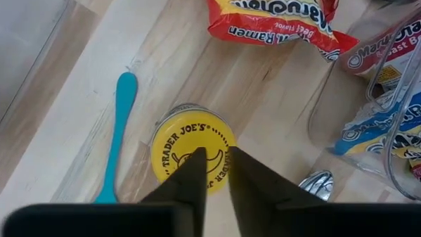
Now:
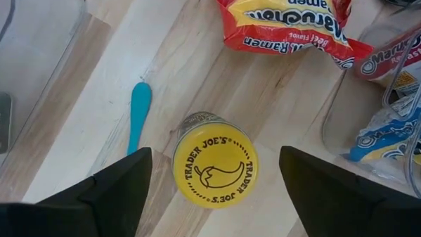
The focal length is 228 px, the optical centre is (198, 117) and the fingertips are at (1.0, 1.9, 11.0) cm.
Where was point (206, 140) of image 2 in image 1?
[184, 127]
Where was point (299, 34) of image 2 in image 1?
[285, 24]
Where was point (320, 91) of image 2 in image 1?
[307, 84]
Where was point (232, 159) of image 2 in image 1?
[210, 147]
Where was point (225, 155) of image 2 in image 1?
[203, 142]
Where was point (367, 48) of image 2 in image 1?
[353, 41]
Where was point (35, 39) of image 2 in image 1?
[16, 25]
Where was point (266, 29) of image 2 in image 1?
[251, 19]
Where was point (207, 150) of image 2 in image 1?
[185, 136]
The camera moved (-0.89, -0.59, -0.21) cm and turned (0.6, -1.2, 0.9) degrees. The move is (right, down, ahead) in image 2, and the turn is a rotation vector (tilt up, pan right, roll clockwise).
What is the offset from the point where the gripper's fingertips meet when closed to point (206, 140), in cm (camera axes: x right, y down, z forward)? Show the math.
In image 1: (184, 127)
Lens distortion: small
Without the rotation = (184, 127) rotated by (-0.6, 1.2, -0.9) degrees = (189, 130)
Shift in x = 189 − 206 = -17 px
Pixels from centre = 189 − 198 = -9 px
Depth = (focal length × move right − pixels from centre × move ahead) / shift = (228 × (-0.89) − (-9) × (-0.21)) / (-17) = (-202.92 − 1.89) / (-17) = -204.81 / (-17) = 12.0 cm
Right of the camera = (x − centre x) × depth / focal length = (206 − 198) × 12.0 / 228 = 0.4 cm
Down from the camera = (y − centre y) × depth / focal length = (140 − 117) × 12.0 / 228 = 1.2 cm
From the fingertips = (right, down, depth) − fingertips = (0.4, 1.2, 12.0) − (1.0, 1.9, 11.0) = (-0.6, -0.7, 1.0) cm
Is that point where the fingertips would close? maybe
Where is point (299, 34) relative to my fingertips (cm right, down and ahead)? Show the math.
In image 1: (285, 24)
Lens distortion: small, but there's too little parallax to triangulate reliably
Depth by eye ≈ 17.0 cm
Right of the camera = (x − centre x) × depth / focal length = (299 − 198) × 17.0 / 228 = 7.5 cm
Down from the camera = (y − centre y) × depth / focal length = (34 − 117) × 17.0 / 228 = -6.2 cm
From the fingertips = (right, down, depth) − fingertips = (7.5, -6.2, 17.0) − (1.0, 1.9, 11.0) = (6.5, -8.1, 6.0) cm
Is that point where the fingertips would close? no
